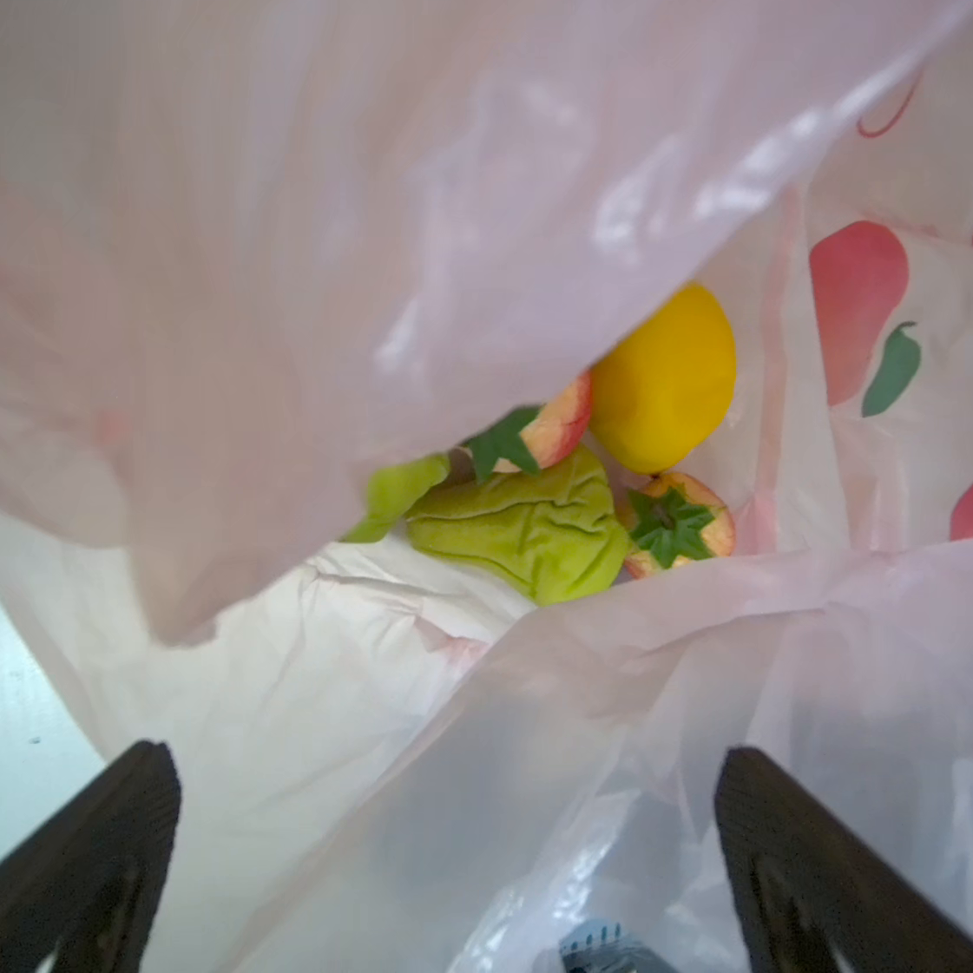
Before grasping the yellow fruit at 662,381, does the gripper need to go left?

No

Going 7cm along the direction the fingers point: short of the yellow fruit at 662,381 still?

Yes

